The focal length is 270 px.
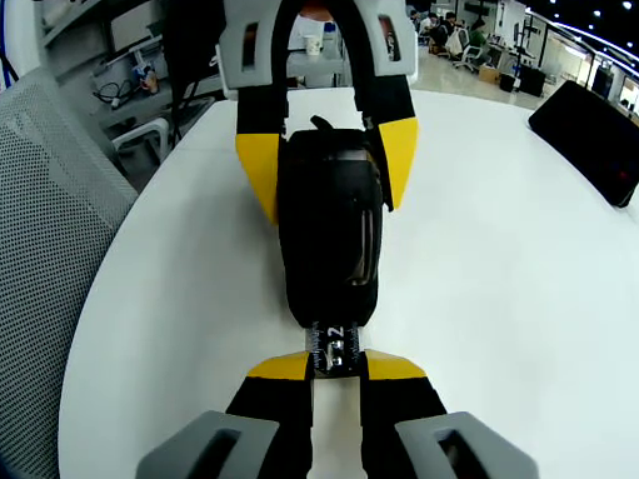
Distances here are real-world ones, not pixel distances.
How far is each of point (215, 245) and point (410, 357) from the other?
0.149 metres

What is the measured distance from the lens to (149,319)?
0.475 ft

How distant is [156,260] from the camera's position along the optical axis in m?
0.178

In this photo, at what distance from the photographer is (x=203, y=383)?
0.392 feet

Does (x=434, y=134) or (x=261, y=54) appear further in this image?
(x=434, y=134)

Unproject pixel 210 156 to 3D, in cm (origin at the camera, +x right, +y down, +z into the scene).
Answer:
(-12.4, -9.2, 27.3)

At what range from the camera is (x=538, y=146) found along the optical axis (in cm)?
27.7

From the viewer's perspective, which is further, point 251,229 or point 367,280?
point 251,229

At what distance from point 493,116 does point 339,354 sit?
438mm

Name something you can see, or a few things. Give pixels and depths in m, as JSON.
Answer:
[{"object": "case", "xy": [327, 240], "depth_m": 0.103}]

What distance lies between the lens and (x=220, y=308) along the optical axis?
151 mm

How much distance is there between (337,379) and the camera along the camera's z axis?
0.400 ft

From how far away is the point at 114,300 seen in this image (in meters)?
0.153

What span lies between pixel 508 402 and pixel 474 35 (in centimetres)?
546.6

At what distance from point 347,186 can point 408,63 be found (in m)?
0.071

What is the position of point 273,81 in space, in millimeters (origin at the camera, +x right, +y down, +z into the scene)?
(-21, -70, 102)

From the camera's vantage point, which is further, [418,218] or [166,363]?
[418,218]

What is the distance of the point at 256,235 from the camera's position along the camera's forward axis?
0.620ft
